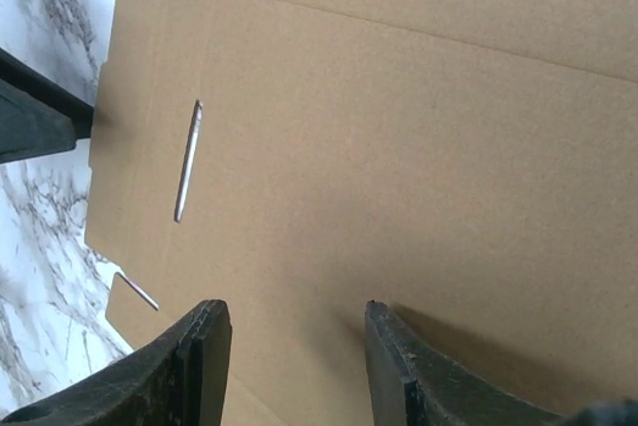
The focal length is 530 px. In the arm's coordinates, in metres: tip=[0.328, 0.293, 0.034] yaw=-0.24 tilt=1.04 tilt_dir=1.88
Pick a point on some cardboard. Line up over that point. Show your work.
Cardboard: at (578, 216)
Going straight down, the gripper lands at: (339, 303)
Error right in the image: about 0.069 m
Error up in the image: about 0.026 m
Image right, in the arm's axes = (cos(yaw), sin(yaw)) = (cos(-0.24), sin(-0.24)) = (0.971, -0.238)
Image up, in the arm's axes = (-sin(yaw), cos(yaw)) = (0.238, 0.971)
Move = error right * image right + error up * image up = 0.069 * (0.971, -0.238) + 0.026 * (0.238, 0.971) = (0.073, 0.009) m
New position = tip + move = (0.328, 0.293) + (0.073, 0.009) = (0.401, 0.302) m
Length of the move = sqrt(0.073^2 + 0.009^2) = 0.074 m
Lined up to begin with (within 0.02 m)? 0.074 >= 0.02, so no
